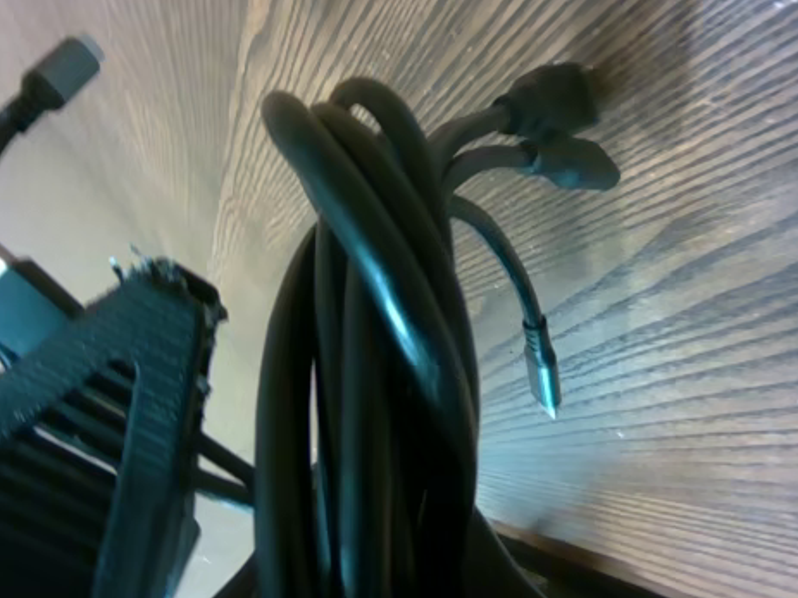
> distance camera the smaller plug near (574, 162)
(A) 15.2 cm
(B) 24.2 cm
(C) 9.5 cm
A
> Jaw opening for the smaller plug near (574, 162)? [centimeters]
1.4 cm
